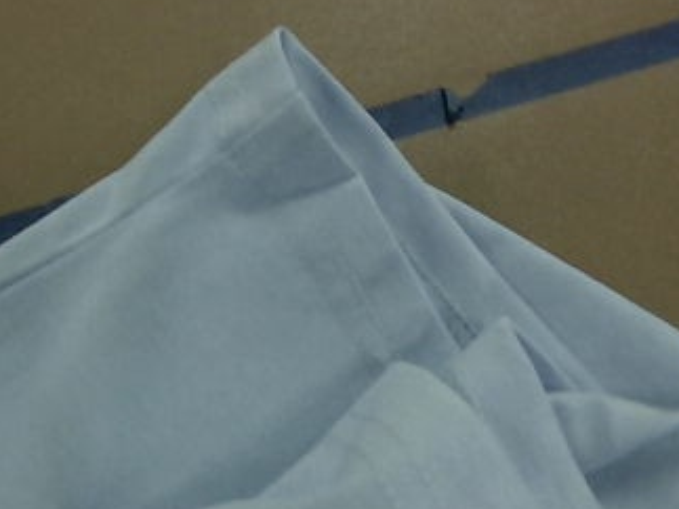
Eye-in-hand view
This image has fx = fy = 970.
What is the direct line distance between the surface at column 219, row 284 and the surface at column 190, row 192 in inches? Roughly 0.9 inches
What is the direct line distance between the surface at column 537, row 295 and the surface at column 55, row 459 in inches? Roughly 4.2 inches
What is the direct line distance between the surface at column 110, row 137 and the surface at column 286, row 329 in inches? Roughly 2.7 inches
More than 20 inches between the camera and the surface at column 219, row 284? No
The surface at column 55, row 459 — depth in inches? Roughly 7.7 inches
